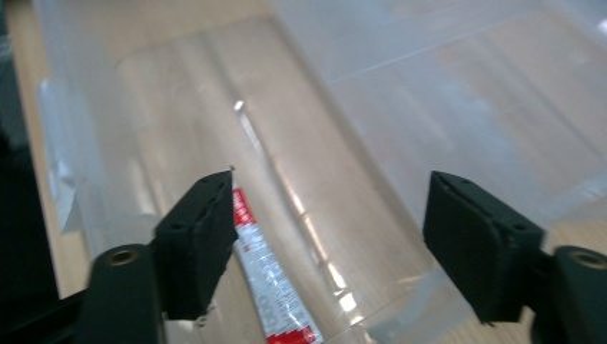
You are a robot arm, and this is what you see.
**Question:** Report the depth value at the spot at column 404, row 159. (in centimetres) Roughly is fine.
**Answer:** Around 27cm.

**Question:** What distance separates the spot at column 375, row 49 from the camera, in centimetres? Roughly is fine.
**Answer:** Around 33cm.

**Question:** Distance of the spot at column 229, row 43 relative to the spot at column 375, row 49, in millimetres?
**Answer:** Around 153mm.

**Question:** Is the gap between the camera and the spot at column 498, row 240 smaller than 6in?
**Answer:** Yes.

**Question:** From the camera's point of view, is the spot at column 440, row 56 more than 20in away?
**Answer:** No.

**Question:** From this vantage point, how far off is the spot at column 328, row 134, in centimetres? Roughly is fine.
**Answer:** Around 28cm.

